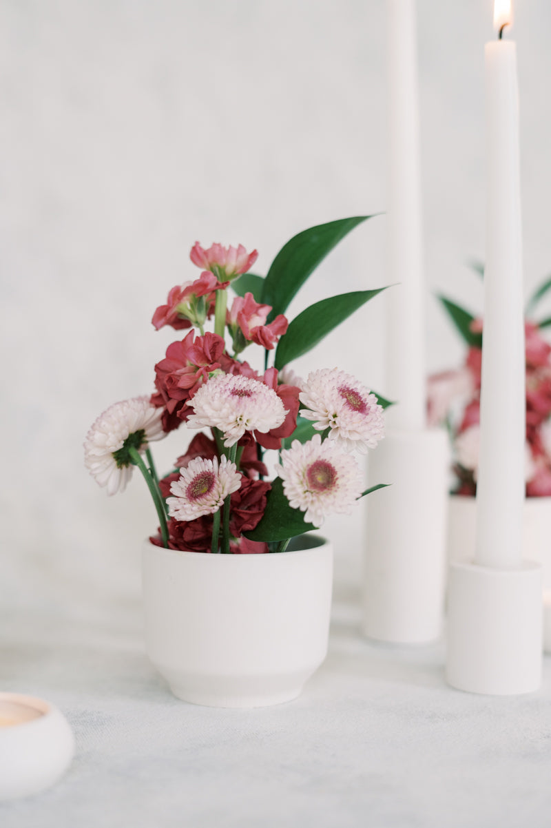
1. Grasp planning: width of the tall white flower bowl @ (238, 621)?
85 mm
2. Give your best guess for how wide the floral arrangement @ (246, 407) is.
152 mm
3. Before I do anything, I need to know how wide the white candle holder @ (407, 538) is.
43 mm
